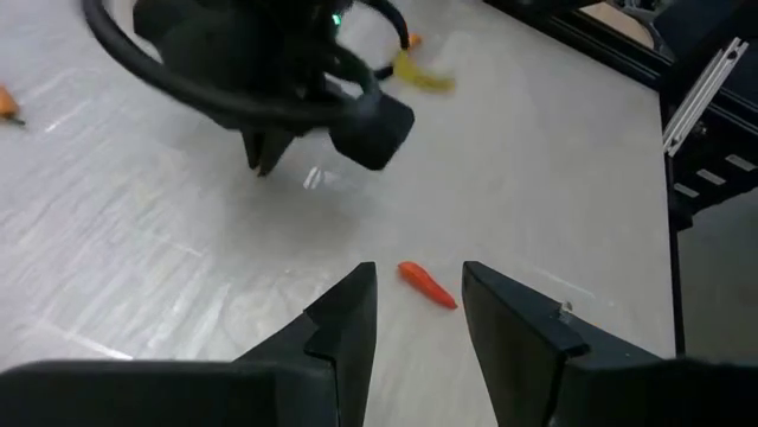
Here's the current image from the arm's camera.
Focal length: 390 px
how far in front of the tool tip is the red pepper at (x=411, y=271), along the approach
Approx. 17.6 cm.
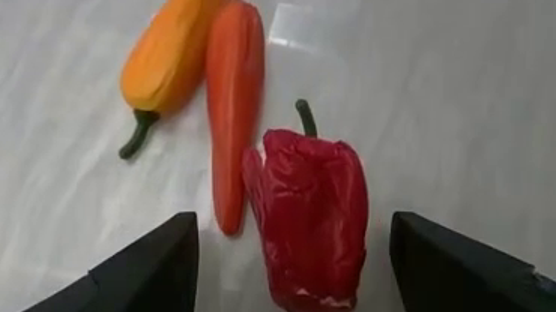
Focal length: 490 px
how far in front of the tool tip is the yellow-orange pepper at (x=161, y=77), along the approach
Approx. 1.9 cm.
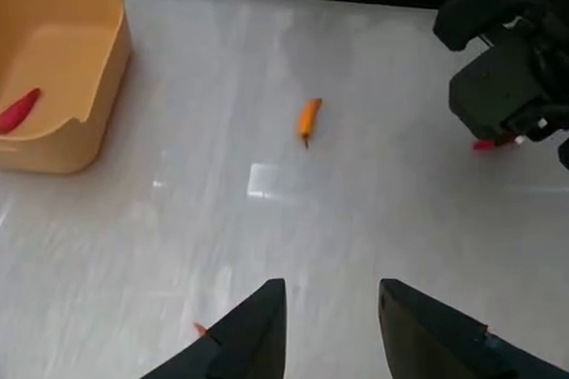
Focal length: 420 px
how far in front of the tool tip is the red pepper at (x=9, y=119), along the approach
Approx. 31.9 cm.
